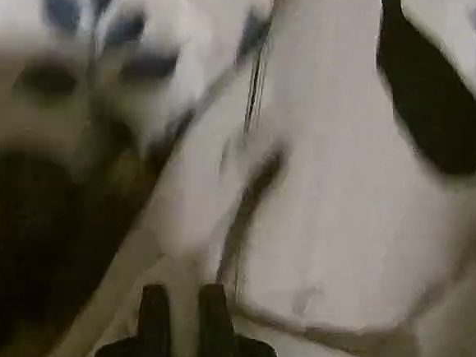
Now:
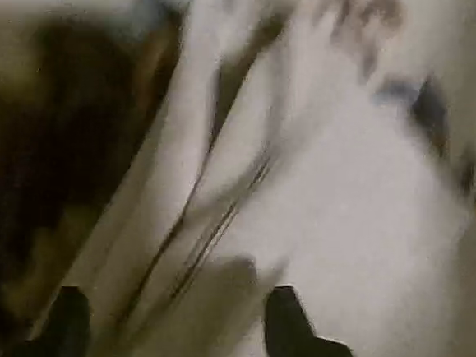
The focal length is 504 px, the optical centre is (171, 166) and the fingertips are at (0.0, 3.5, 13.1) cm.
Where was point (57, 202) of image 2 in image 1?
[11, 324]
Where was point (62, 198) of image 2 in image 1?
[14, 319]
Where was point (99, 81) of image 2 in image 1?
[50, 208]
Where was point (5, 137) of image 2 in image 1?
out of view
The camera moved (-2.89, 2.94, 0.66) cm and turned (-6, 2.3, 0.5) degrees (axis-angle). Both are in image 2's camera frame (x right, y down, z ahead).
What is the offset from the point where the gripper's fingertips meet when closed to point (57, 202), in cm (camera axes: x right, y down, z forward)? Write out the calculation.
Match in image 1: (11, 324)
Lens distortion: too large to triangulate
Estimated depth ≈ 18.3 cm
Right of the camera = (x − centre x) × depth / focal length = (57 − 171) × 18.3 / 504 = -4.1 cm
Down from the camera = (y − centre y) × depth / focal length = (202 − 166) × 18.3 / 504 = 1.3 cm
Offset = (right, down, depth) − fingertips = (-4.1, 1.3, 18.3) − (0.0, 3.5, 13.1) = (-4.1, -2.2, 5.2) cm
Between the fingers? no
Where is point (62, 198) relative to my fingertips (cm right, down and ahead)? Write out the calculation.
Match in image 1: (14, 319)
Lens distortion: too large to triangulate
Estimated depth ≈ 18.4 cm
Right of the camera = (x − centre x) × depth / focal length = (62 − 171) × 18.4 / 504 = -4.0 cm
Down from the camera = (y − centre y) × depth / focal length = (198 − 166) × 18.4 / 504 = 1.2 cm
Offset = (right, down, depth) − fingertips = (-4.0, 1.2, 18.4) − (0.0, 3.5, 13.1) = (-4.0, -2.3, 5.3) cm
Between the fingers? no
